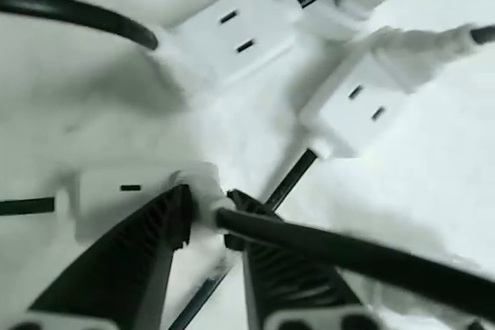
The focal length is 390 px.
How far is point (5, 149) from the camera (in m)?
0.152
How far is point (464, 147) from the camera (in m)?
0.178
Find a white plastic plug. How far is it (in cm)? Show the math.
Position in the image: (243, 31)
Edges: (211, 4), (246, 75)
Size in pixels = √((246 - 211)² + (75 - 4)²) = 79 px
Physical size ≈ 2.7 cm
Depth = focal length × physical size / size in pixels = 390 × 2.7 / 79 = 13.3 cm
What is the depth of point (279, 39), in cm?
14.1
